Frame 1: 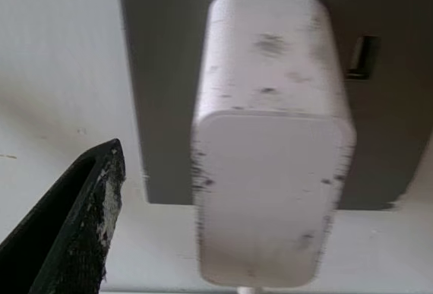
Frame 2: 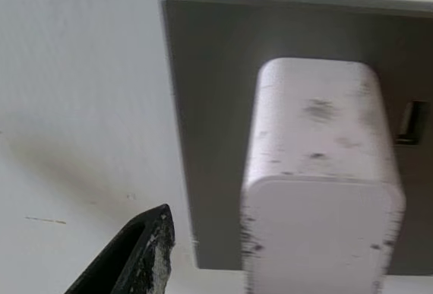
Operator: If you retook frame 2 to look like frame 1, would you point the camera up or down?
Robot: Down.
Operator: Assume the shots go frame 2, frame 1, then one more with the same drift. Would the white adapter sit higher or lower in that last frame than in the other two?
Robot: Higher.
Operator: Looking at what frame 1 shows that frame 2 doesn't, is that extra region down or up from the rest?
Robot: Down.
